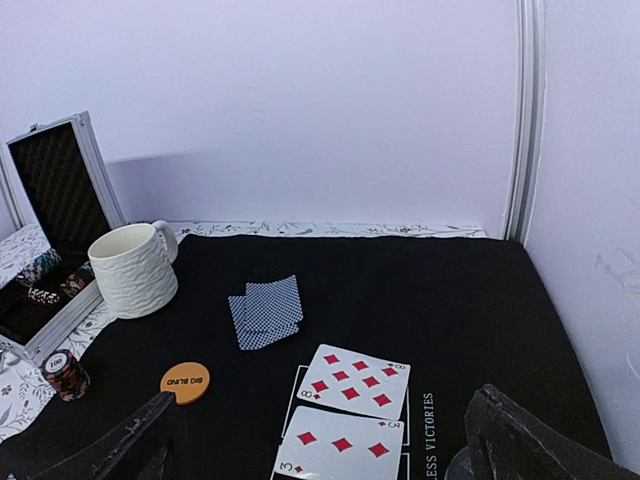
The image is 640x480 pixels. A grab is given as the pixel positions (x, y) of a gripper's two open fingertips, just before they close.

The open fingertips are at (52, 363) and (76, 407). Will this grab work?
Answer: Yes

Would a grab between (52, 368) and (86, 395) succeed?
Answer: Yes

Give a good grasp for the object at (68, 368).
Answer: [[46, 397], [91, 363]]

